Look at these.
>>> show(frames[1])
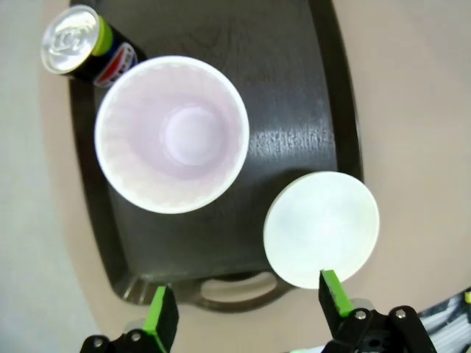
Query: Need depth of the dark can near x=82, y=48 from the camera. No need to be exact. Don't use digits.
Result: Fourteen centimetres.
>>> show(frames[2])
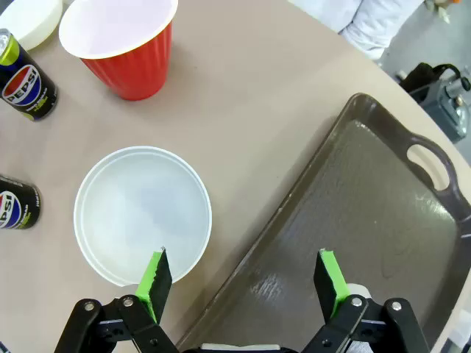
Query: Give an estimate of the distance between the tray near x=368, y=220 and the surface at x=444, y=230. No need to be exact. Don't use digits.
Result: Fourteen centimetres.
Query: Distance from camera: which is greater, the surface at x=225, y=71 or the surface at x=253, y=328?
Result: The surface at x=225, y=71.
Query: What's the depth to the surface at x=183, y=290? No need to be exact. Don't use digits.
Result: Twenty-three centimetres.
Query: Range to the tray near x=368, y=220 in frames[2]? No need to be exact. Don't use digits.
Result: Twenty-six centimetres.
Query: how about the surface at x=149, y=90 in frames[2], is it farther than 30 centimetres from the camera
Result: No.
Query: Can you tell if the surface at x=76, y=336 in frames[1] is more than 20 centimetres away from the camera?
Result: Yes.
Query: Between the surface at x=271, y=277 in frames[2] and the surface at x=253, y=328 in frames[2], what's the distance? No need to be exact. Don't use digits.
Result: Five centimetres.
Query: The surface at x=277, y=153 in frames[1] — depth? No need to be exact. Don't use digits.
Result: Twenty-seven centimetres.
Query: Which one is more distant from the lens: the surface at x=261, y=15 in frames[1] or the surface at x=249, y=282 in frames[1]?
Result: The surface at x=249, y=282 in frames[1].
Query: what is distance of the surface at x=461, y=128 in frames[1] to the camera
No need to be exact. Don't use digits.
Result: Twenty-seven centimetres.
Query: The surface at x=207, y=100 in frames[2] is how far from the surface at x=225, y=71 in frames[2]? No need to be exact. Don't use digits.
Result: Four centimetres.
